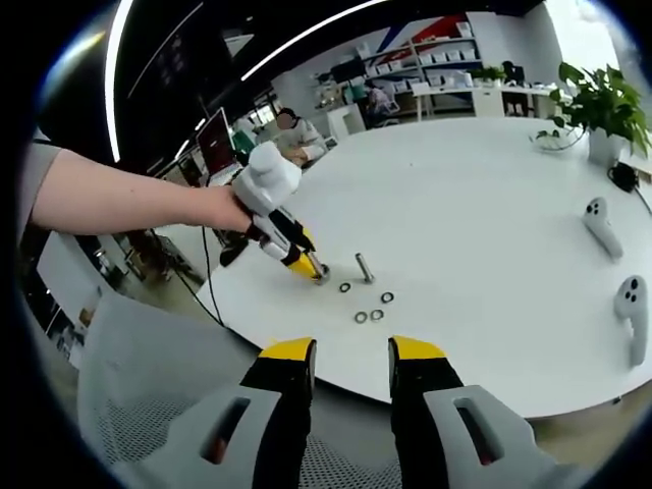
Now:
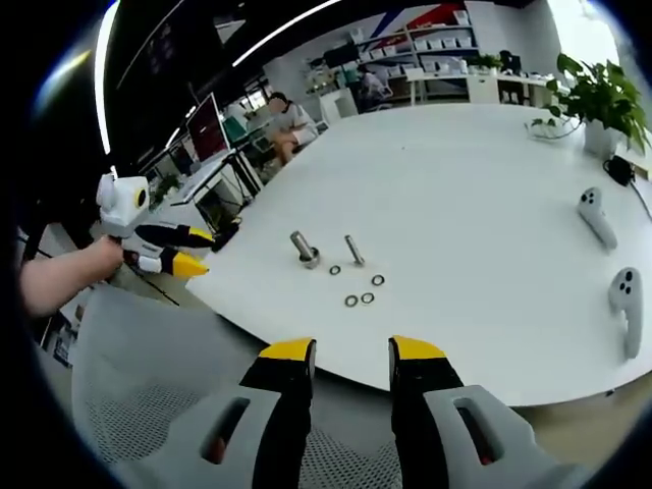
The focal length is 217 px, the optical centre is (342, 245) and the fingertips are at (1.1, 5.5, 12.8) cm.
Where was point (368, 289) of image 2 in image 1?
[377, 306]
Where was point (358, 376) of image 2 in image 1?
[362, 390]
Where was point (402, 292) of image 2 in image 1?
[411, 308]
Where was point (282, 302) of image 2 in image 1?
[291, 317]
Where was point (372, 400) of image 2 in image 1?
[374, 413]
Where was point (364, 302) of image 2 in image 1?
[373, 318]
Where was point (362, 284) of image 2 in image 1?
[371, 301]
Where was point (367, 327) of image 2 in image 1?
[375, 344]
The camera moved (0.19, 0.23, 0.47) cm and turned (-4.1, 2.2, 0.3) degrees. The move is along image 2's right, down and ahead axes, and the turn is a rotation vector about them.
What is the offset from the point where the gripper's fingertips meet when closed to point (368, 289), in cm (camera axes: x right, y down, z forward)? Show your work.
Same point in image 1: (377, 306)
Lens distortion: small
Without the rotation = (377, 306) rotated by (4.1, -2.2, -0.3) degrees = (368, 289)
Disparity in x = 368 - 368 = 0 px, too small to triangulate
Depth ~ 29.8 cm
Right of the camera ~ 3.6 cm
Down from the camera ~ 6.3 cm
From the fingertips = (right, down, depth) - fingertips = (3.6, 6.3, 29.8) - (1.1, 5.5, 12.8) = (2.5, 0.8, 17.0) cm
Between the fingers? no
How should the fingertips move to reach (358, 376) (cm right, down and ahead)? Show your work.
Same point in image 1: (362, 390)
Lens distortion: too large to triangulate
Depth ~ 21.6 cm
Right of the camera ~ 1.7 cm
Down from the camera ~ 15.2 cm
From the fingertips = (right, down, depth) - fingertips = (1.7, 15.2, 21.6) - (1.1, 5.5, 12.8) = (0.6, 9.7, 8.8) cm
Between the fingers? no
